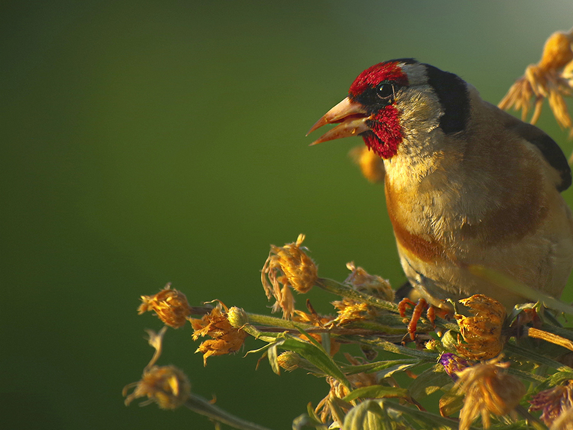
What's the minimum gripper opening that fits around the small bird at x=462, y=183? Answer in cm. 4.2 centimetres
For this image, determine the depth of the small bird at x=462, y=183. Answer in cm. 21.6 centimetres
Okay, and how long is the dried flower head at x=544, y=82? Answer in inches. 0.8 inches
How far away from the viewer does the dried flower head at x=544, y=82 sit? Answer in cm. 19.2 centimetres
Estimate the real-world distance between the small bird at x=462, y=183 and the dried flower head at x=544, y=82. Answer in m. 0.034 metres
